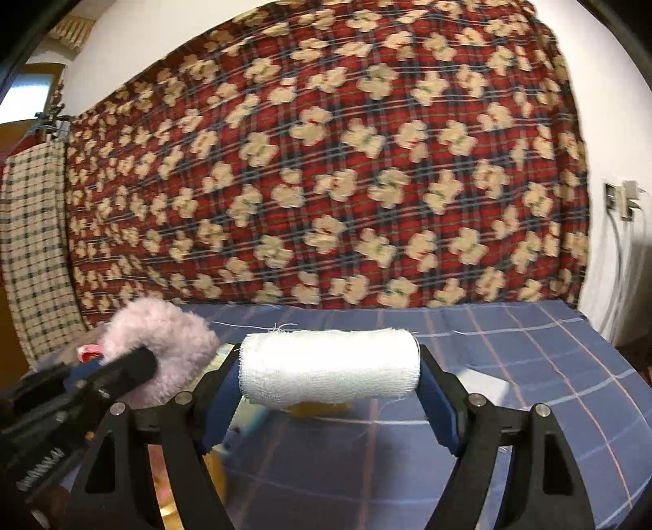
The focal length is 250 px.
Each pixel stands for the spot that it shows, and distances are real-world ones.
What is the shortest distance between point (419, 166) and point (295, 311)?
37.2 centimetres

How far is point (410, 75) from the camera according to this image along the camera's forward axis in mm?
336

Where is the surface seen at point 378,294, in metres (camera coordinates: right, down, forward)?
(0.100, 0.027, 0.502)

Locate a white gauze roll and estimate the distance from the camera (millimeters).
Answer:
(330,367), 95 millimeters

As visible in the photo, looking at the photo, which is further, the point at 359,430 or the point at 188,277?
the point at 188,277

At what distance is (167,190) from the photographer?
47.6cm

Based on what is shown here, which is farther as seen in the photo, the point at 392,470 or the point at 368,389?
the point at 392,470

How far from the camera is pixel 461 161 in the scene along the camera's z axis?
384mm

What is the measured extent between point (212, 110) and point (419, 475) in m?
0.70

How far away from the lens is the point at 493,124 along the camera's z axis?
33.6 centimetres

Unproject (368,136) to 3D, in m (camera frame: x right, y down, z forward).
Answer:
(0.072, -0.259, 0.394)

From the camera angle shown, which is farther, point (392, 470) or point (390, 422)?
point (390, 422)

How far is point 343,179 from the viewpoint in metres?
0.43

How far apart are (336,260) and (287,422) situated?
32.3 cm

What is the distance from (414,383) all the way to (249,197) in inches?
17.94

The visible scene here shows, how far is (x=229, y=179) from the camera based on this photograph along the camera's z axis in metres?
0.45

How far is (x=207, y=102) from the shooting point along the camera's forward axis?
417 millimetres

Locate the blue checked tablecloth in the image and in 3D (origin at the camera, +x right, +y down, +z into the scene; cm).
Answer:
(530, 367), at (28.1, 12.1, 24.9)

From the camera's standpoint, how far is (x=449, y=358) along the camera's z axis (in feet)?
1.03
